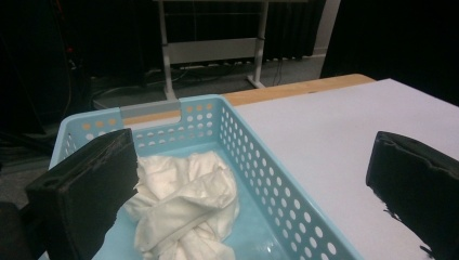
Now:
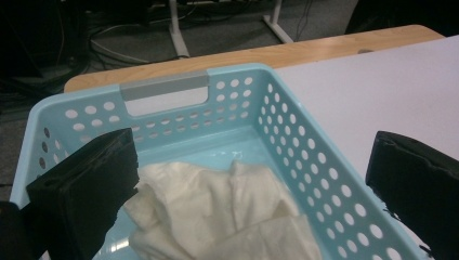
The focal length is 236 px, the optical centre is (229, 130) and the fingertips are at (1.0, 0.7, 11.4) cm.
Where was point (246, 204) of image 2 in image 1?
[196, 168]
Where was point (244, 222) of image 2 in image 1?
[194, 177]
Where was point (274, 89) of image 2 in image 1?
[225, 110]
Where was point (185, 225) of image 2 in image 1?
[157, 186]
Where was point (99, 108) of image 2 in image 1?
[104, 123]
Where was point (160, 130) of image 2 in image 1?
[147, 142]
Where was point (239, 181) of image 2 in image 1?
[193, 157]
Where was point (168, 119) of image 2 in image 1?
[152, 134]
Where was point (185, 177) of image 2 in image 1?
[160, 161]
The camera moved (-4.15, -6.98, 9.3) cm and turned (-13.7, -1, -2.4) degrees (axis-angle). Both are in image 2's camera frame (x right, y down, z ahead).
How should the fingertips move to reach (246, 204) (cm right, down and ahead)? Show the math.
Same point in image 1: (196, 168)
Lens distortion: small
Corrected for the turn = (196, 168) rotated by (13.7, 1, 2.4) degrees = (200, 110)
Shift in y = 110 - 204 = -94 px
Pixels from centre = 110 - 130 = -20 px
Depth = (focal length · move down - pixels from centre · move ahead) / shift = (236 · (-6.98) - (-20) · 9.3) / (-94) = (-1647.28 - (-186)) / (-94) = -1461.28 / (-94) = 15.5 cm
Right of the camera = (x - centre x) · depth / focal length = (246 - 229) · 15.5 / 236 = 1.1 cm
Down from the camera = (y - centre y) · depth / focal length = (204 - 130) · 15.5 / 236 = 4.9 cm
From the fingertips = (right, down, depth) - fingertips = (1.1, 4.9, 15.5) - (1.0, 0.7, 11.4) = (0.1, 4.2, 4.1) cm
Is that point where the fingertips would close? no
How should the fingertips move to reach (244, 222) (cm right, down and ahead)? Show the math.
Same point in image 1: (194, 177)
Lens distortion: small
Corrected for the turn = (194, 177) rotated by (13.7, 1, 2.4) degrees = (198, 119)
Shift in y = 119 - 222 = -103 px
Pixels from centre = 119 - 130 = -11 px
Depth = (focal length · move down - pixels from centre · move ahead) / shift = (236 · (-6.98) - (-11) · 9.3) / (-103) = (-1647.28 - (-102.3)) / (-103) = -1544.98 / (-103) = 15.0 cm
Right of the camera = (x - centre x) · depth / focal length = (244 - 229) · 15.0 / 236 = 1.0 cm
Down from the camera = (y - centre y) · depth / focal length = (222 - 130) · 15.0 / 236 = 5.8 cm
From the fingertips = (right, down, depth) - fingertips = (1.0, 5.8, 15.0) - (1.0, 0.7, 11.4) = (0.0, 5.1, 3.6) cm
Is that point where the fingertips would close? no
